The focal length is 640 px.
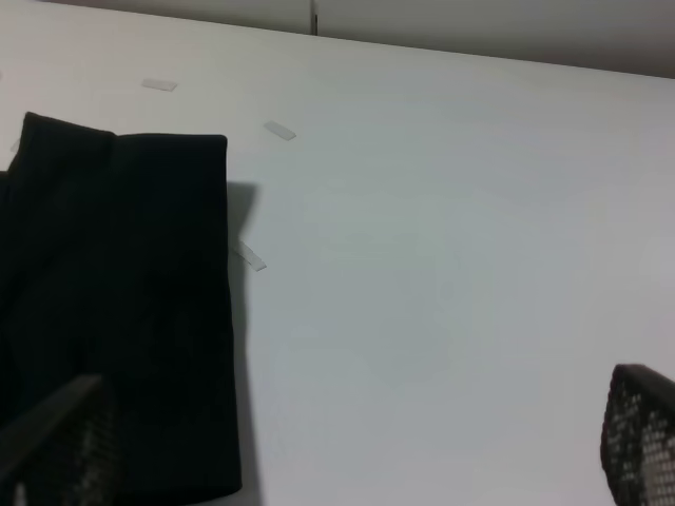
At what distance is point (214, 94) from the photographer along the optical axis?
60.6 cm

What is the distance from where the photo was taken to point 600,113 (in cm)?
61.7

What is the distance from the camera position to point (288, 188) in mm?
525

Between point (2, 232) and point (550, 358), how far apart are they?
0.365 meters

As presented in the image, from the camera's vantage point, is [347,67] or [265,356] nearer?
[265,356]

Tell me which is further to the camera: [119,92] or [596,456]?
[119,92]

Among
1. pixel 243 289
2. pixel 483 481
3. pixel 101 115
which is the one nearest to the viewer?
pixel 483 481

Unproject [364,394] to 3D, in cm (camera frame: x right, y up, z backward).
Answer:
(1.5, -8.7, -39.7)

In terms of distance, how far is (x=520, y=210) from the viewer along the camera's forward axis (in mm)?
521

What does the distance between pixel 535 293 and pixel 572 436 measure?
0.111 m

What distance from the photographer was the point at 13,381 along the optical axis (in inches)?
14.44

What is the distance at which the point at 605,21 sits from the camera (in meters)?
0.657

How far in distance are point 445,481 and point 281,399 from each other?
0.349ft

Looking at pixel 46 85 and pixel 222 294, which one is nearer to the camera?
pixel 222 294

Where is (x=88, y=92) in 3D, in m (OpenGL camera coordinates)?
(-0.231, 0.148, -0.594)

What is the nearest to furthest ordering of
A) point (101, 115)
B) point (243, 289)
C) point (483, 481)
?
point (483, 481) → point (243, 289) → point (101, 115)

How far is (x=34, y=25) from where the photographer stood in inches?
26.28

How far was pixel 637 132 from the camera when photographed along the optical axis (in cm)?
59.9

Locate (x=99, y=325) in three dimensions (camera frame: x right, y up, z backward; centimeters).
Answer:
(-14.4, -4.3, -38.8)

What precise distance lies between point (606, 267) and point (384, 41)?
14.00 inches

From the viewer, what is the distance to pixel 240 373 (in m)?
0.403

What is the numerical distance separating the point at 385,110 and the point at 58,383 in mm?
377

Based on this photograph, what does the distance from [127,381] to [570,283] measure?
30.9 centimetres
